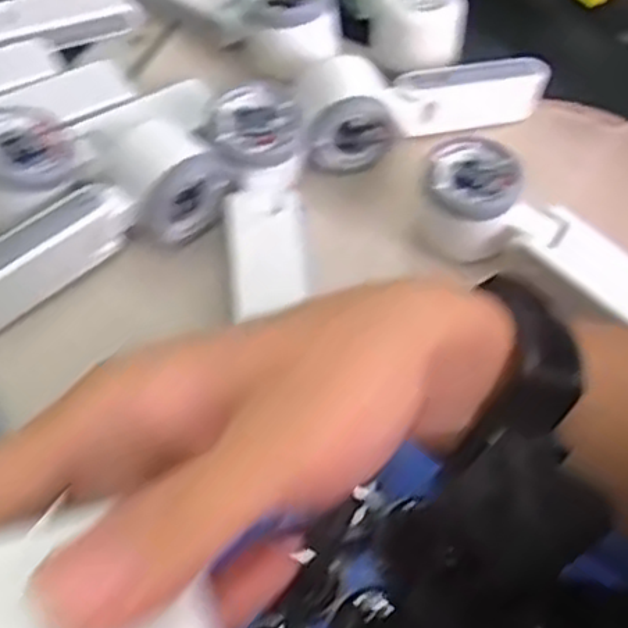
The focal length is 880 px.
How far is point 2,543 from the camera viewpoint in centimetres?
18.4

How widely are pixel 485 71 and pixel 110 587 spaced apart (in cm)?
47.5

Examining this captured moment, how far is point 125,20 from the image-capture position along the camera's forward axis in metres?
0.614

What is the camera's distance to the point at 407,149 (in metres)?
0.577

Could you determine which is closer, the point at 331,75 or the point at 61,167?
the point at 61,167

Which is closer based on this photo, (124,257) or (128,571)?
(128,571)

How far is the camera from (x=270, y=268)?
47.9 centimetres

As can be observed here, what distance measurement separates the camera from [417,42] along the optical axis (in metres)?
0.583

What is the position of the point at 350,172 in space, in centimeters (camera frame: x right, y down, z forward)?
(2.4, -9.1, 56.3)

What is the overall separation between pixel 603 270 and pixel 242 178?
0.700 ft

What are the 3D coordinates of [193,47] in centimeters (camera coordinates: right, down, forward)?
(-8.5, -18.8, 61.9)

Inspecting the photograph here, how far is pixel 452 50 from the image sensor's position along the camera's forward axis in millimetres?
592

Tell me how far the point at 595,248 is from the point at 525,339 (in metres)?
0.232

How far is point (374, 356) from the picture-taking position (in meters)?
0.233

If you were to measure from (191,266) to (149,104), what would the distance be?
0.102 m

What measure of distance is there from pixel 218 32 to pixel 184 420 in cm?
45.5

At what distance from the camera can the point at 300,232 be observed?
0.497 meters

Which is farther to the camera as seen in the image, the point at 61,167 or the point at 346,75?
the point at 346,75

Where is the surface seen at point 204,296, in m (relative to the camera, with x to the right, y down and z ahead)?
(-0.059, -0.010, 0.485)

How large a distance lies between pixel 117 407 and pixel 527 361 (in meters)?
0.136

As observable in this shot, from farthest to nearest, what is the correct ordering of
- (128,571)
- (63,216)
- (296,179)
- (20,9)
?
(20,9), (296,179), (63,216), (128,571)

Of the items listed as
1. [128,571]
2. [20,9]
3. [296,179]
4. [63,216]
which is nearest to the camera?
[128,571]

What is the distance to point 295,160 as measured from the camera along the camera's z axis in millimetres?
528
